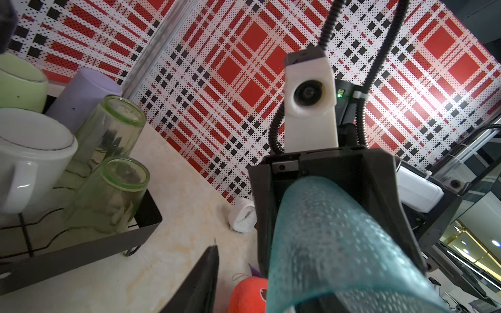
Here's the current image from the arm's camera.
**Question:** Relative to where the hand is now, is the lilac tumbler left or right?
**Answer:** Left.

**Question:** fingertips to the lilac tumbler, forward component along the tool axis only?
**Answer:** 23.3 cm.

